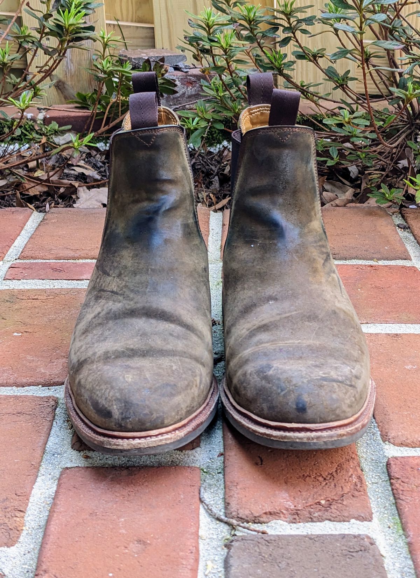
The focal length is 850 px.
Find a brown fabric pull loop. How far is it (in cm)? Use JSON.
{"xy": [284, 107], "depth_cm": 70.3}
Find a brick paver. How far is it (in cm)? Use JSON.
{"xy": [292, 483], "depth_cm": 61.4}
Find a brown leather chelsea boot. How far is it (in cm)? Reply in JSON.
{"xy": [146, 298], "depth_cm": 69.5}
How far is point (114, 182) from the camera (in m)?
0.729
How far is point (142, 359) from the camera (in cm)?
63.6
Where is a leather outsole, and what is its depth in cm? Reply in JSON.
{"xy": [145, 437], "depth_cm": 60.0}
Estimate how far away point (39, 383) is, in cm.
71.7
